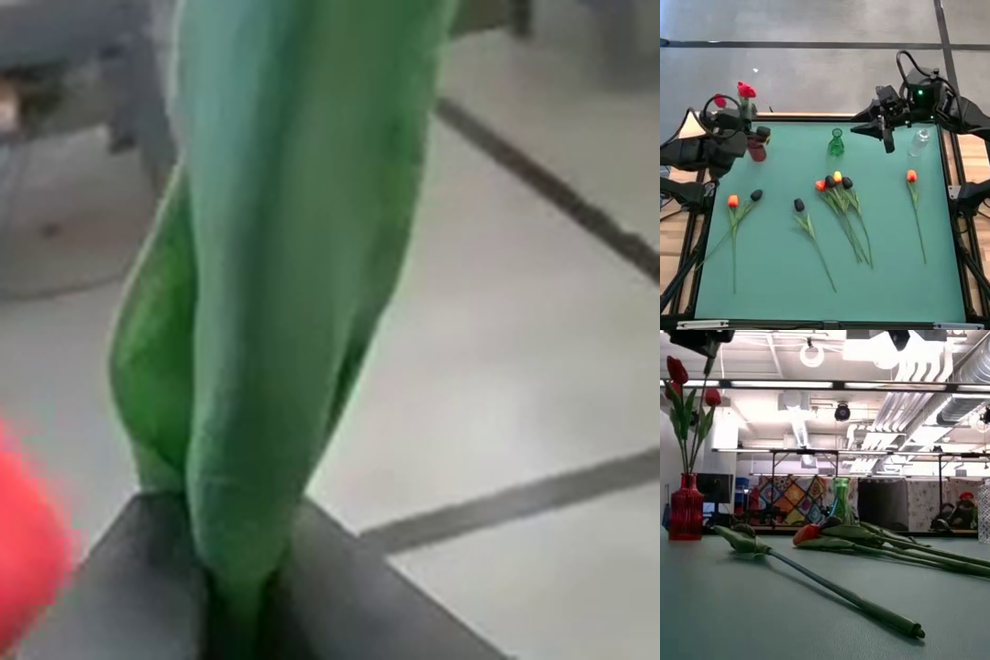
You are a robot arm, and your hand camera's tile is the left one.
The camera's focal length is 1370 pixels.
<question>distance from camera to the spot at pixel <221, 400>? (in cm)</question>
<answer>approx. 9.1 centimeters</answer>
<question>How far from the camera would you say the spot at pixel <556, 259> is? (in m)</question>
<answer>approx. 2.796 meters</answer>
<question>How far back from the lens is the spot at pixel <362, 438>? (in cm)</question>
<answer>approx. 232.3 centimeters</answer>
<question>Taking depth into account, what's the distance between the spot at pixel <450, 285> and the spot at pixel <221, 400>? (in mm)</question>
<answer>approx. 2681 millimeters</answer>
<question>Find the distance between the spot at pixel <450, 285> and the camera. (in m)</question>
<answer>approx. 2.760 meters</answer>
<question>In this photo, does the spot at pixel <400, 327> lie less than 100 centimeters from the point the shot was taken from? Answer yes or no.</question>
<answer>no</answer>
